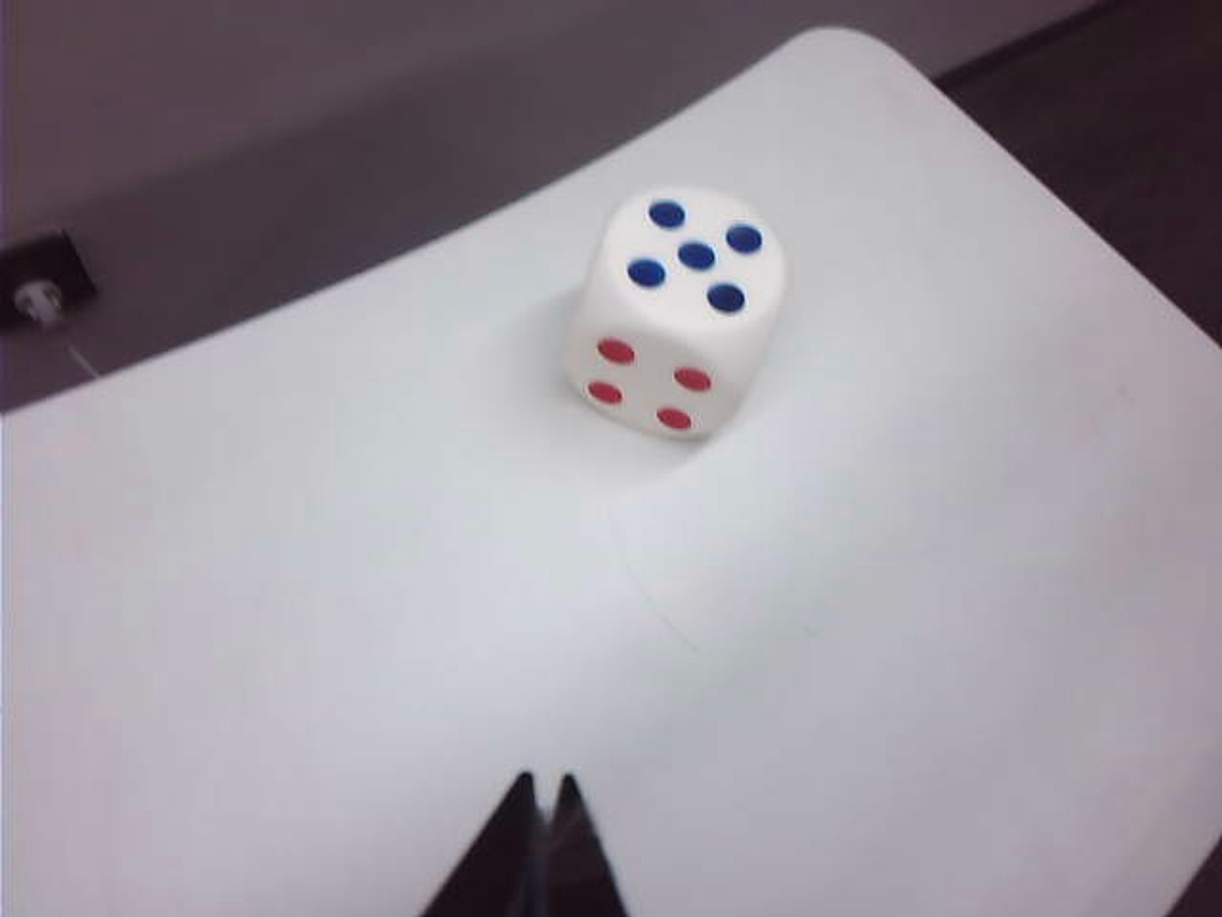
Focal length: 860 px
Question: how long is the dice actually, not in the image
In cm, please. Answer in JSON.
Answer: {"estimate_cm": 11}

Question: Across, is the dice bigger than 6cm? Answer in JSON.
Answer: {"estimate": true}

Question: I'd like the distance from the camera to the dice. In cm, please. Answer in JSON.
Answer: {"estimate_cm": 35}

